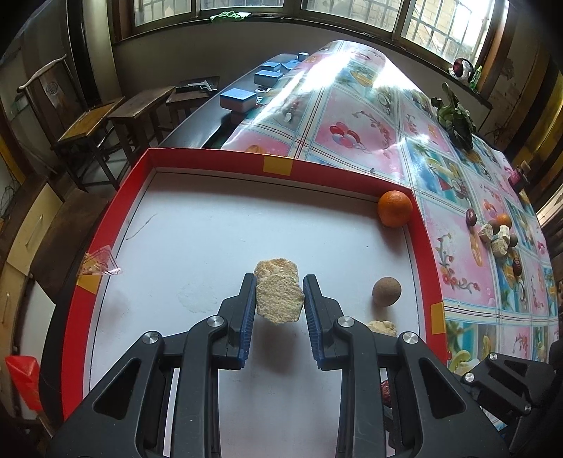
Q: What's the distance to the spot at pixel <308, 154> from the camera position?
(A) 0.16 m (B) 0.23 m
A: (B)
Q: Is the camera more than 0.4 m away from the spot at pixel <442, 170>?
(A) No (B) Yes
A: (A)
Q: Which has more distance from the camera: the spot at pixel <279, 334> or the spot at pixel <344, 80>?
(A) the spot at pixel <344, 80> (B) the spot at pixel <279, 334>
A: (A)
